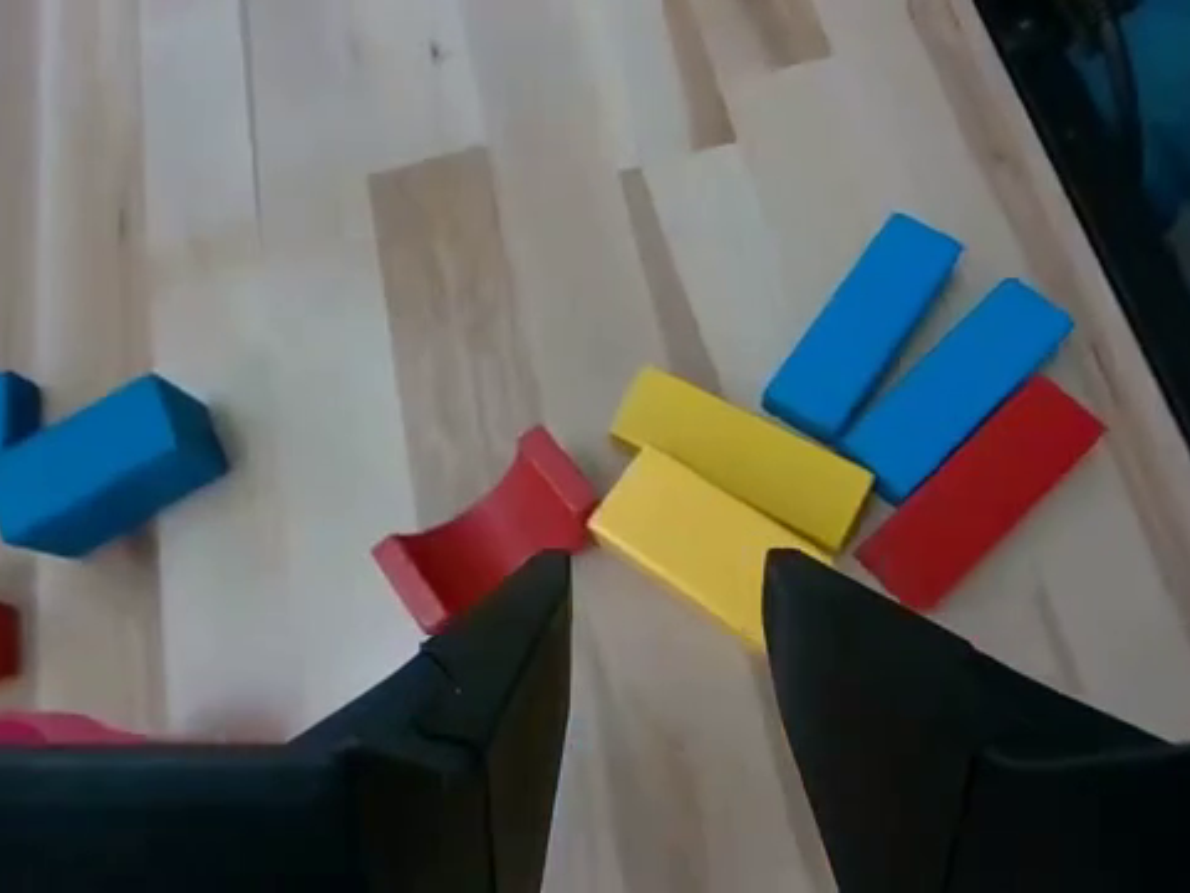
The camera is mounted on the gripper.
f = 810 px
| longest side of the blue block near (849, 346) | 7.6 centimeters |
| width of the blue block near (849, 346) | 2.5 centimeters |
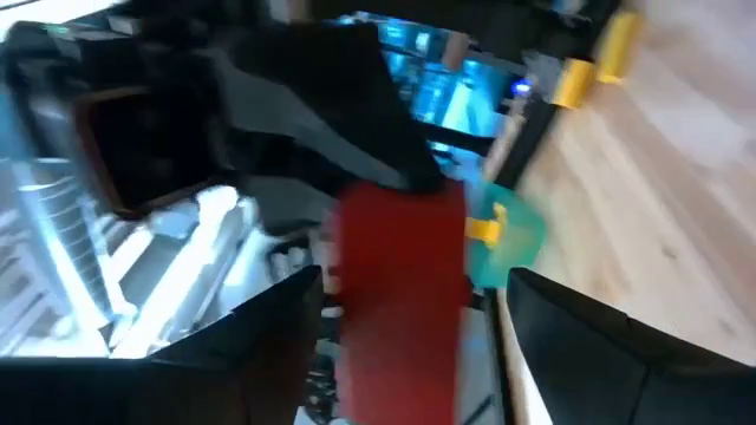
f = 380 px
| longest side of the yellow block near (579, 74) | 6.1 centimeters |
| width of the yellow block near (579, 74) | 3.9 centimeters |
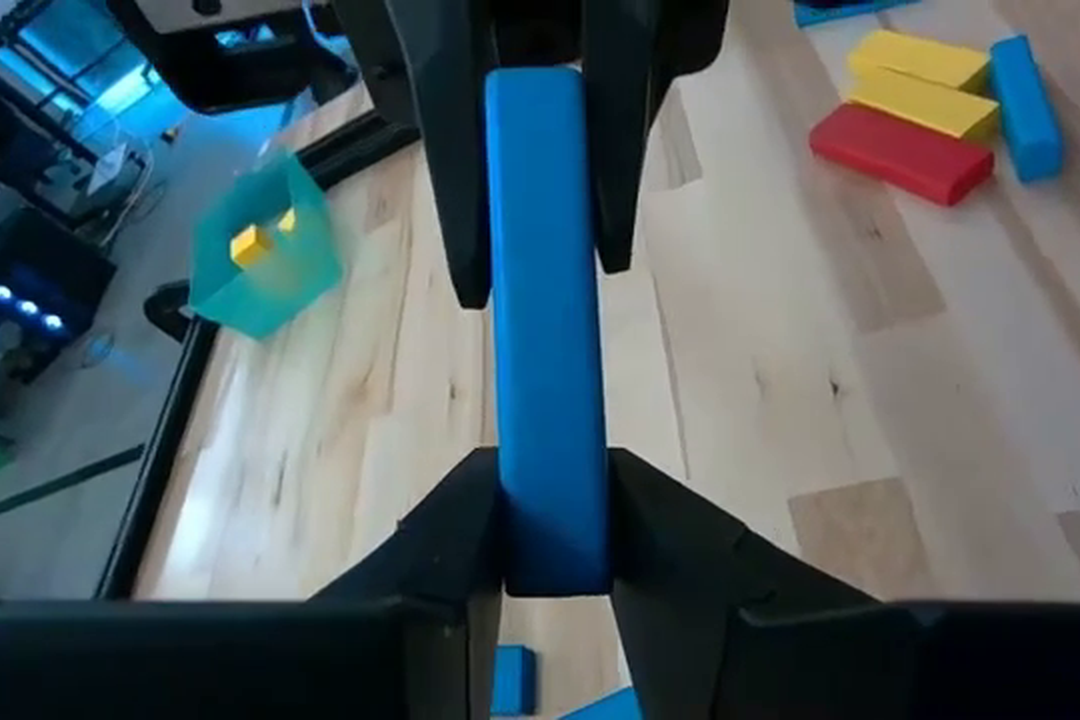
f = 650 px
| width of the red block near (911, 157) | 3.4 centimeters |
